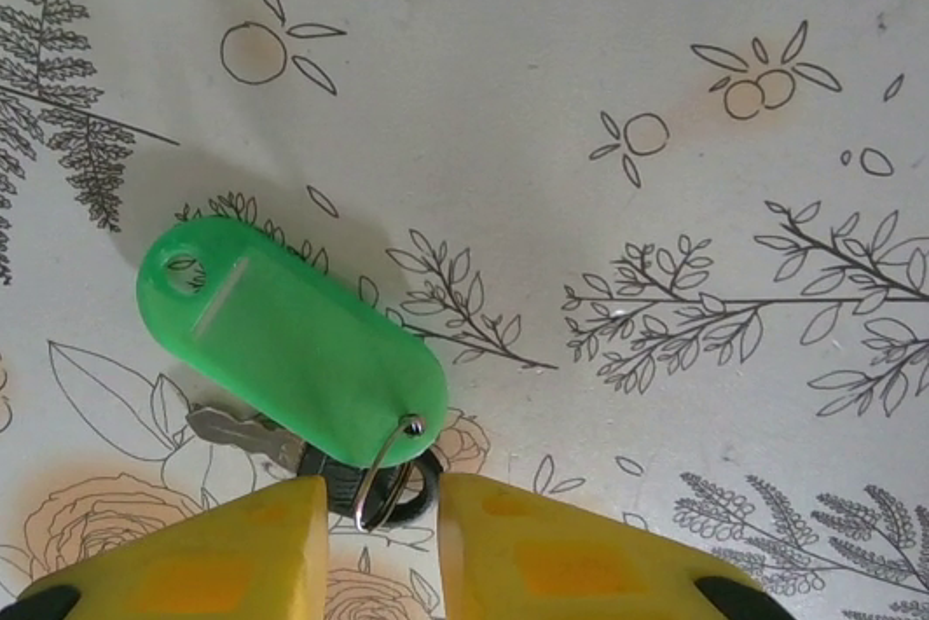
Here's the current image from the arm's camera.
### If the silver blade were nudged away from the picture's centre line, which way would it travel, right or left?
left

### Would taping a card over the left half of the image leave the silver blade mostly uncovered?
no

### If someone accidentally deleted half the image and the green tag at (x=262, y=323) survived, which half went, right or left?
right

